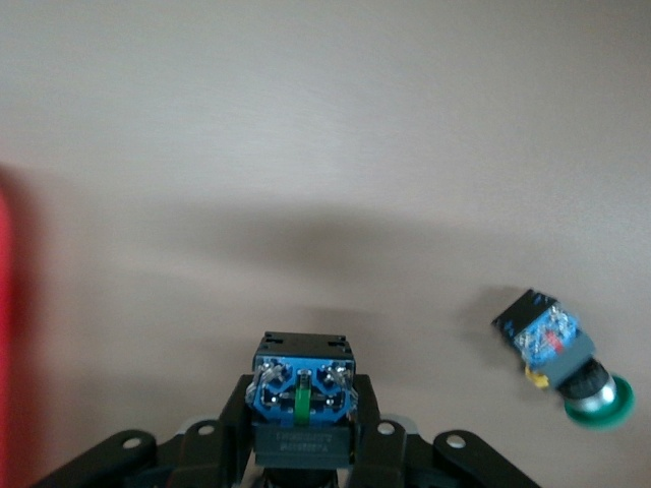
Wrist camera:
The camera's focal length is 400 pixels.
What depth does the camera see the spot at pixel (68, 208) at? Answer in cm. Roughly 21.2 cm.
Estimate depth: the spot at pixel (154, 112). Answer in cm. The spot at pixel (154, 112) sits about 20.8 cm away.
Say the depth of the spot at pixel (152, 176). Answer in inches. I'd estimate 8.4 in.
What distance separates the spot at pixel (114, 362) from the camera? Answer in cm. Its depth is about 22.8 cm.
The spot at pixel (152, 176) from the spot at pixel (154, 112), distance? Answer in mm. Straight line: 34 mm.
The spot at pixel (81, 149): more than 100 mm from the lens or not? yes
